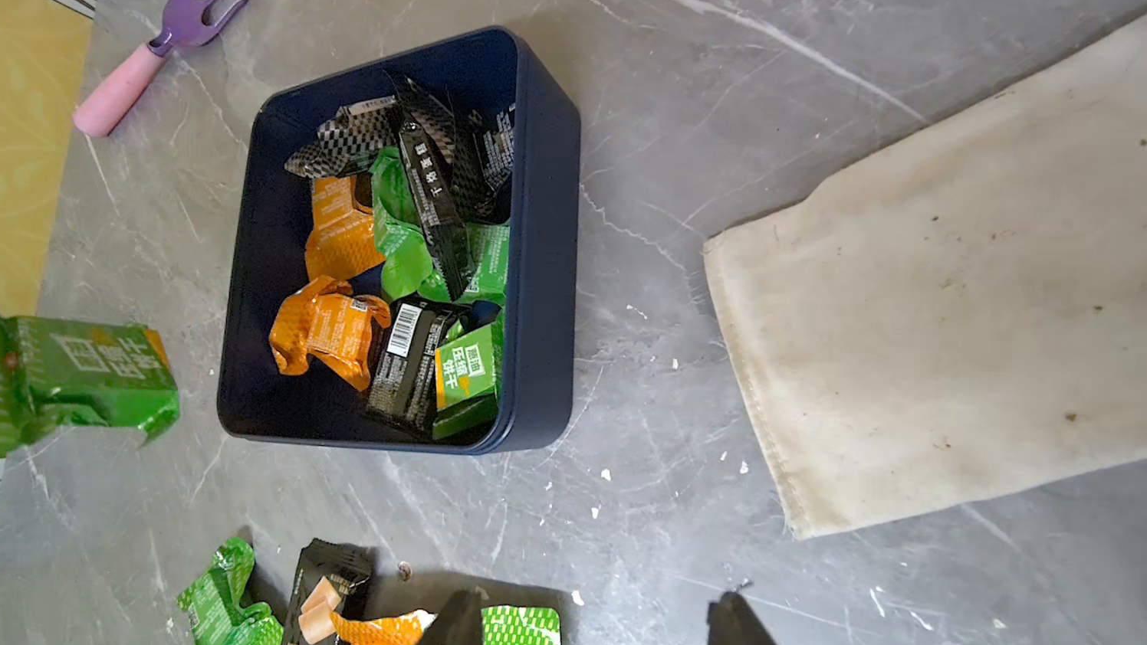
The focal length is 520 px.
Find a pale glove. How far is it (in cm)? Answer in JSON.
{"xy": [989, 276], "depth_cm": 19.6}
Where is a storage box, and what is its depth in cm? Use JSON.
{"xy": [542, 245], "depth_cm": 24.6}
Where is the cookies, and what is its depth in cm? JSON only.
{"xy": [409, 261], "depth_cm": 28.8}
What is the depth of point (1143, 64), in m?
0.187
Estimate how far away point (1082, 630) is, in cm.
17.7
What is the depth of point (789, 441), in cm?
21.6
